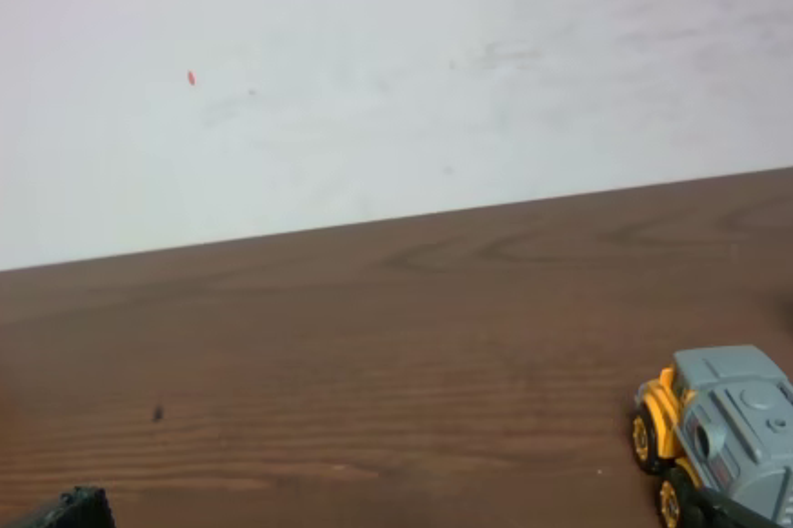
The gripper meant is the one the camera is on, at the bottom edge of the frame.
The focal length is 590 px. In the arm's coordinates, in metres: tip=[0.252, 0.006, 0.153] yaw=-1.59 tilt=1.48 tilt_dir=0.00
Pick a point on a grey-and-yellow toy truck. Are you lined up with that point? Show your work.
Grey-and-yellow toy truck: at (732, 436)
Where the gripper would land if it went straight down: below the image
Error right in the image: about 0.122 m
Error up in the image: about 0.105 m
Image right, in the arm's axes = (cos(yaw), sin(yaw)) = (cos(-1.59), sin(-1.59)) = (-0.019, -1.000)
Image up, in the arm's axes = (-sin(yaw), cos(yaw)) = (1.000, -0.019)
Move = error right * image right + error up * image up = 0.122 * (-0.019, -1.000) + 0.105 * (1.000, -0.019) = (0.103, -0.124) m
Target = tip + move = (0.252, 0.006) + (0.103, -0.124) = (0.355, -0.118) m
Distance to move = sqrt(0.103^2 + (-0.124)^2) = 0.161 m
Lined up (within 0.02 m)? 0.161 >= 0.02, so no
